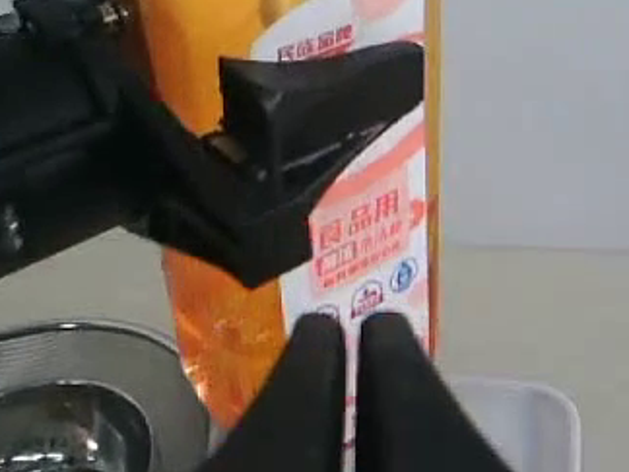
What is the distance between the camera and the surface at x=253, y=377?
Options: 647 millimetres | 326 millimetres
326 millimetres
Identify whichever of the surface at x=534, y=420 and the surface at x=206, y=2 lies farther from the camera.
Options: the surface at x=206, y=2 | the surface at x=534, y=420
the surface at x=534, y=420
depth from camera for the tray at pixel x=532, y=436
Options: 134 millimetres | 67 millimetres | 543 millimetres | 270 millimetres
543 millimetres
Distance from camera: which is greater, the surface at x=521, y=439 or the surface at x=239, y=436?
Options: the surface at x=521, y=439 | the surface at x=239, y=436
the surface at x=521, y=439
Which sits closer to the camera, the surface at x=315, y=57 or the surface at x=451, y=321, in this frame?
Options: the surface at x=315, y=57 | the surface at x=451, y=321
the surface at x=315, y=57
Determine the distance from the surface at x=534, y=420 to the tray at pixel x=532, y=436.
11 millimetres.
